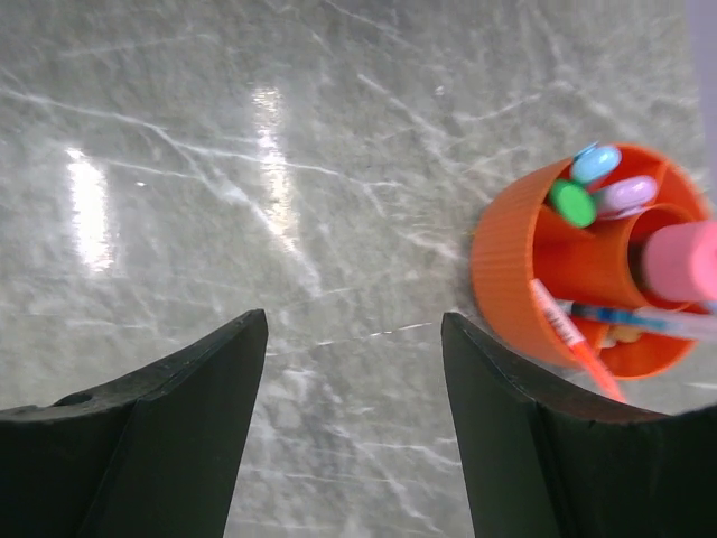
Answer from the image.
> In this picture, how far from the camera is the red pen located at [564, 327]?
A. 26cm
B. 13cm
A
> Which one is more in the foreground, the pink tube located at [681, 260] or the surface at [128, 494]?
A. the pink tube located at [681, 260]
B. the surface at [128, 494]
B
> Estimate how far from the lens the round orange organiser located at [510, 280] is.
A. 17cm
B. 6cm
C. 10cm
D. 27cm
D
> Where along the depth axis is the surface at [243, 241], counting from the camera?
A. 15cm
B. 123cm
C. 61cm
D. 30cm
D
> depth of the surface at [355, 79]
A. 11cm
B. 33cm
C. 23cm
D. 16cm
B
